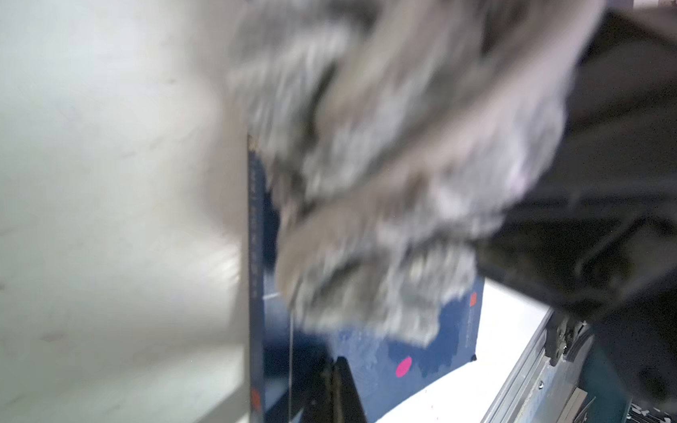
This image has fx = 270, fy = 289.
Is pixel (432, 355) nearer than 36 centimetres to the camera or not?
A) No
B) Yes

B

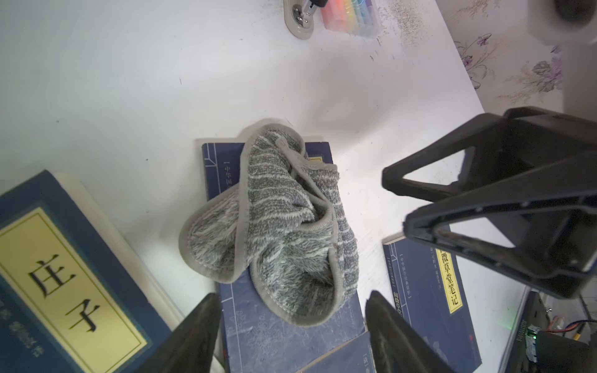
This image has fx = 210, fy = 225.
Is the book @ (274, 333) nearer than 43 centimetres to the camera or not?
A) Yes
B) No

A

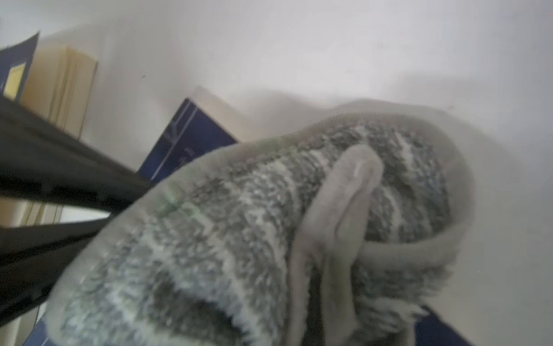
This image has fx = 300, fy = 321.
Is pixel (311, 110) nearer than 7 centimetres to the camera or not?
A) Yes
B) No

B

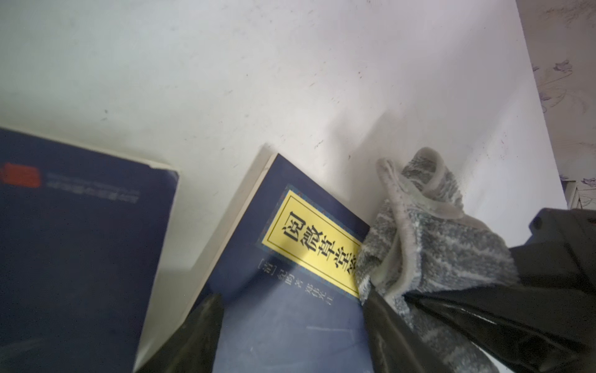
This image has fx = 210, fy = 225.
Is the cover @ (251, 265) nearer than 20 centimetres to the camera or not?
A) No
B) Yes

B

